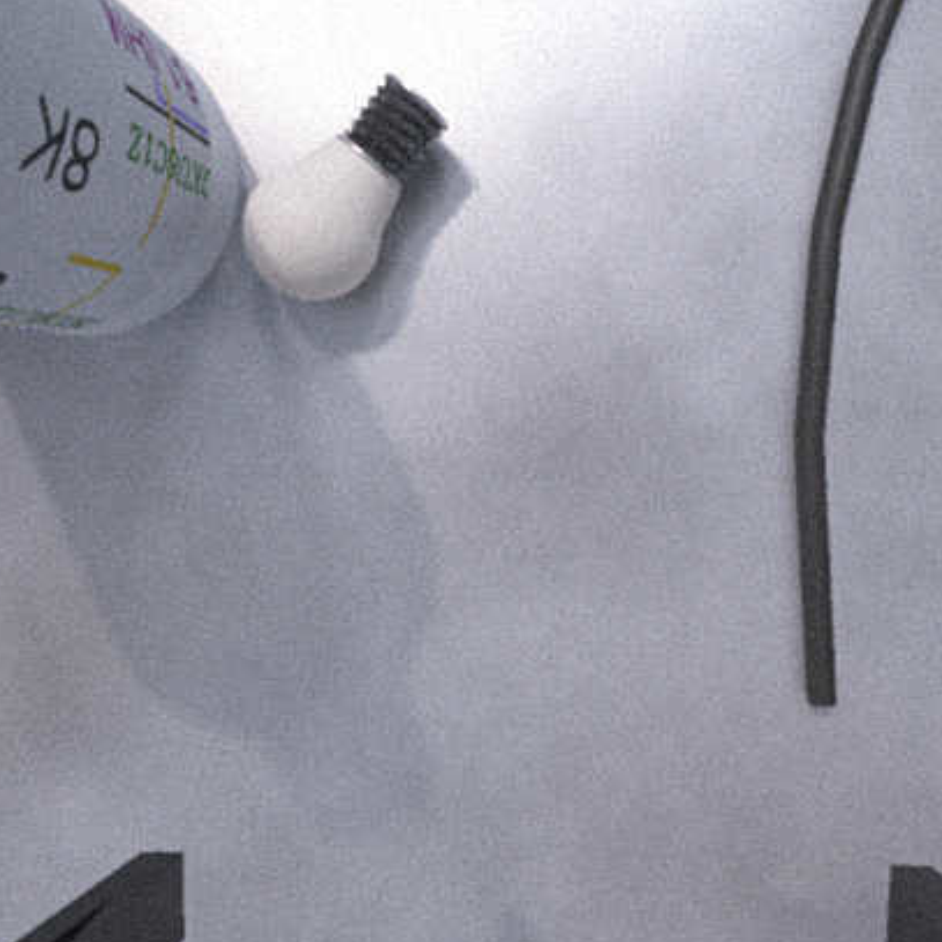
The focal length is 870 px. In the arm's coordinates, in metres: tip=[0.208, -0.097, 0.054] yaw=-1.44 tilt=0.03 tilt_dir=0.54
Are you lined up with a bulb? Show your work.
Bulb: at (339, 195)
Spot straight below the gripper: (548, 638)
Error right in the picture ≈ -0.042 m
Error up in the picture ≈ 0.093 m
Picture right, in the arm's axes = (cos(yaw), sin(yaw)) = (cos(-1.44), sin(-1.44)) = (0.130, -0.991)
Picture up, in the arm's axes = (-sin(yaw), cos(yaw)) = (0.991, 0.130)
Move = error right * picture right + error up * picture up = -0.042 * (0.130, -0.991) + 0.093 * (0.991, 0.130) = (0.087, 0.054) m
Goal = tip + move = (0.208, -0.097) + (0.087, 0.054) = (0.295, -0.043) m
Length of the move = sqrt(0.087^2 + 0.054^2) = 0.102 m
Lined up (within 0.02 m)? 0.102 >= 0.02, so no
